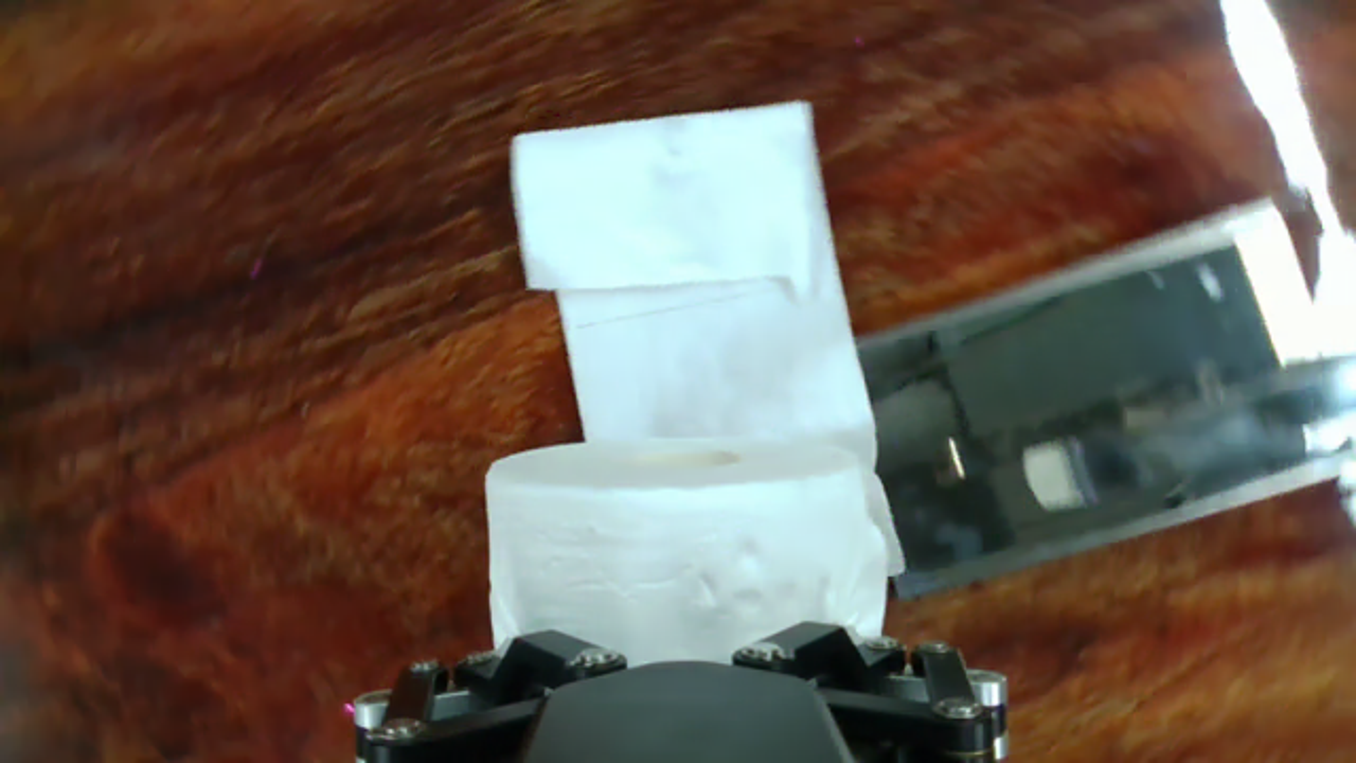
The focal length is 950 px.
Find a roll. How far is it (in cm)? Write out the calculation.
Pixel: (681, 543)
Edges: (489, 555), (883, 548)
Apparent span = sqrt((883 - 489)**2 + (555 - 548)**2) = 394 px
True span ~ 9.7 cm
Depth = focal length * true span / apparent span = 950 * 9.7 / 394 = 23.4 cm
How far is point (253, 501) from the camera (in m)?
0.36
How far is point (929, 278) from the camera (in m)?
0.37
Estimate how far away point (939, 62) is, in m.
0.36
